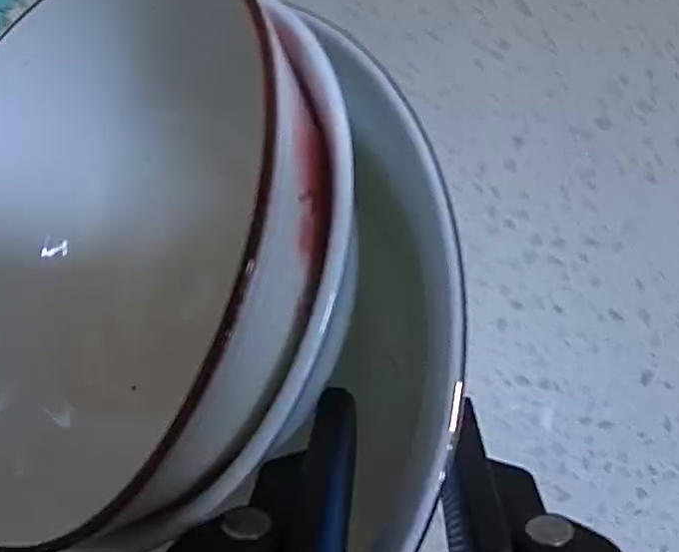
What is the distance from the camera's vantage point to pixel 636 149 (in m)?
0.151

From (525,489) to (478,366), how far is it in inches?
2.77

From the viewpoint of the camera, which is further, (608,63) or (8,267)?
(608,63)

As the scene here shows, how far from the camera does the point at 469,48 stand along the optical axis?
0.180m

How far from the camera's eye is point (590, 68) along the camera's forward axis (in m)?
0.162

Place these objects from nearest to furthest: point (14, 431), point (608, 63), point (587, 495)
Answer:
1. point (14, 431)
2. point (587, 495)
3. point (608, 63)

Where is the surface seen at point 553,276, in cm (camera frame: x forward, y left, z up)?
(15.3, -5.6, 0.0)

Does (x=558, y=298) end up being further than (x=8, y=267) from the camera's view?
Yes

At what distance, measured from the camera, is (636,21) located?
0.520 feet

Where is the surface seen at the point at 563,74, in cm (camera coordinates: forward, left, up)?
(16.5, -6.6, 6.0)

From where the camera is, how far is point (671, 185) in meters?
0.145

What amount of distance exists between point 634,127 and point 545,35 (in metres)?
0.042

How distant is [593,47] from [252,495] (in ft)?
0.508

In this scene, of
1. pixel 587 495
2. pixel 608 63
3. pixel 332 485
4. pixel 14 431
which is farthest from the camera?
pixel 608 63

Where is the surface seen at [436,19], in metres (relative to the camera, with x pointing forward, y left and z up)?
(0.187, -0.031, 0.085)

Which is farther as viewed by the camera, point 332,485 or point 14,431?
point 14,431

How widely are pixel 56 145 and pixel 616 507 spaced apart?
0.160m

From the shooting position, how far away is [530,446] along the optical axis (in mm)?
146

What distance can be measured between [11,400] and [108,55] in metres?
0.077

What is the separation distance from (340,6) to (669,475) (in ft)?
0.608

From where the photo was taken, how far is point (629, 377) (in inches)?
5.51

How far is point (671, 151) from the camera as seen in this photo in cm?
14.7

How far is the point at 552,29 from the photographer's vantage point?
0.557ft
